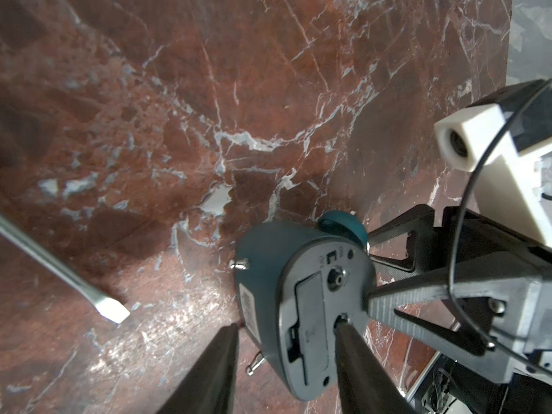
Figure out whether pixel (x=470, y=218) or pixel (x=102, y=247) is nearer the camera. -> pixel (x=102, y=247)
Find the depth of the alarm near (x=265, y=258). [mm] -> ~124 millimetres
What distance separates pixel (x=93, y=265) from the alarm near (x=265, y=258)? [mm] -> ~80 millimetres
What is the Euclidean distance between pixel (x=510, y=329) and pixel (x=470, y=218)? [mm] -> ~74 millimetres
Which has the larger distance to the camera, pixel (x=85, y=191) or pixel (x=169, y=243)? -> pixel (x=169, y=243)
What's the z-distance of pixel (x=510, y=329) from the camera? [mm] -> ~115 millimetres
